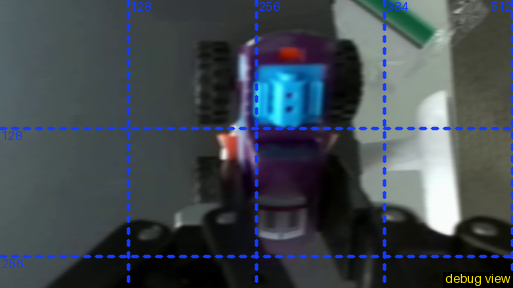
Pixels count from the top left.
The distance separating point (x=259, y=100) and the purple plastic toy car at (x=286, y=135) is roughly 0.5 inches.
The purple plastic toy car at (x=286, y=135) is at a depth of 5.8 inches.
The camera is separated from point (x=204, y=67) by 6.3 inches.
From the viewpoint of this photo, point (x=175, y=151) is 8.1 inches away.
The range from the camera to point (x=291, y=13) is 7.6 inches.
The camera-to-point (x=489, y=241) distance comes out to 4.9 inches.
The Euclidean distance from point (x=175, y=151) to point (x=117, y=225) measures 1.6 inches.
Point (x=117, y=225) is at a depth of 8.4 inches.
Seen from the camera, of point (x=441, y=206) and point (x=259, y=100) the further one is point (x=441, y=206).
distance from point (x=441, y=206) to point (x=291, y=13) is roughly 3.8 inches
